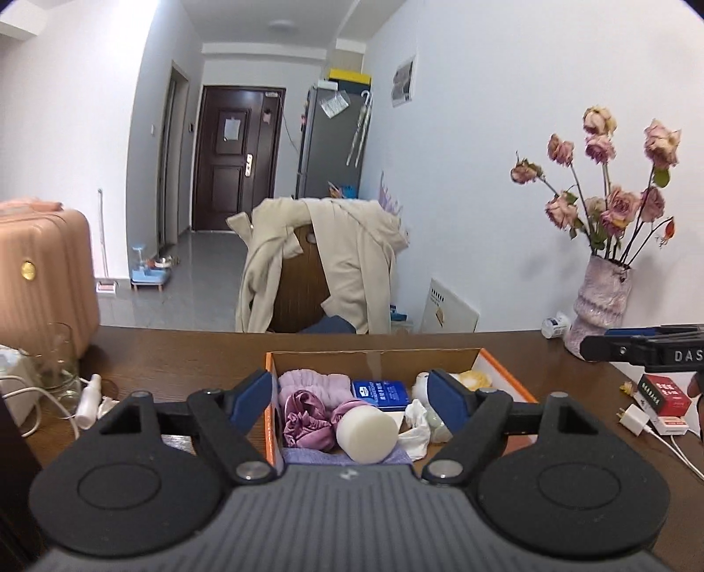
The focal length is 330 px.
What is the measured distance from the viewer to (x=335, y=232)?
1071mm

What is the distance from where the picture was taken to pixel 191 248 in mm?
3517

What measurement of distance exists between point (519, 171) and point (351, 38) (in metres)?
3.248

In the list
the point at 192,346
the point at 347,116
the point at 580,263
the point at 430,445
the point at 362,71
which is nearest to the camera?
the point at 430,445

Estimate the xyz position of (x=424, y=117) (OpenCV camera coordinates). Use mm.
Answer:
(422, -1006, 1657)

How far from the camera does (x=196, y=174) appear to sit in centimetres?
394.8

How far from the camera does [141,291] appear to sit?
2290 mm

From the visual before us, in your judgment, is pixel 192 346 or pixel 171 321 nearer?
pixel 192 346

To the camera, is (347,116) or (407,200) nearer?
(407,200)

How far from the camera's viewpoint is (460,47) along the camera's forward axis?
3.988 feet

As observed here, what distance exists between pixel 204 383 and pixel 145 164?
2.811m

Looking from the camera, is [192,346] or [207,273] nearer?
[192,346]

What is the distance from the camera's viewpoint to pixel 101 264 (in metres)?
2.150

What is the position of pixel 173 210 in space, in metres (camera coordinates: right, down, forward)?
(-2.111, -0.991, 3.427)

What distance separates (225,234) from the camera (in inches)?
165.21

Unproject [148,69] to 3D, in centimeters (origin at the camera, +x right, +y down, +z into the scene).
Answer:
(-165.2, -183.6, 183.2)

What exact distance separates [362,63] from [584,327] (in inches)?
135.30

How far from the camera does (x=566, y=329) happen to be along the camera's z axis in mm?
696

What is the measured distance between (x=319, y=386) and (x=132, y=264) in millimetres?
2611

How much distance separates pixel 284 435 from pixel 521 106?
1.213m

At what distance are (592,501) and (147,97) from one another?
310.1cm

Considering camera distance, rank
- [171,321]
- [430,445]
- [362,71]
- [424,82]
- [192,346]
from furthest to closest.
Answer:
1. [362,71]
2. [171,321]
3. [424,82]
4. [192,346]
5. [430,445]

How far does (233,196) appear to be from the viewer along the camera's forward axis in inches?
165.12
